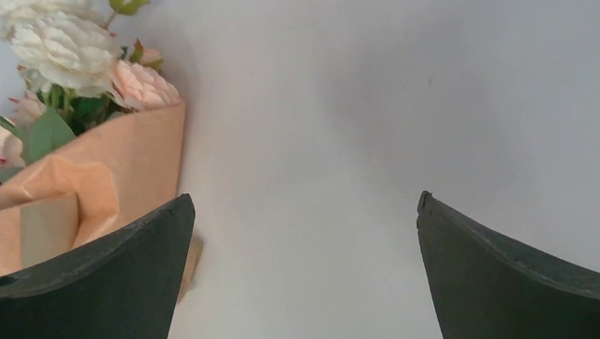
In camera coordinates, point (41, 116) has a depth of 11.7 inches.
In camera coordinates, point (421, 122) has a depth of 9.9 inches.
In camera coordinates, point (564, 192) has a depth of 8.3 inches.
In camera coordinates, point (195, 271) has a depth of 11.8 inches.
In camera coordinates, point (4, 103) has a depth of 18.2 inches.
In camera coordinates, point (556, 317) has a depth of 2.6 inches.
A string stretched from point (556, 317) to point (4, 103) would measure 22.1 inches.
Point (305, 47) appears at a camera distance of 11.9 inches.
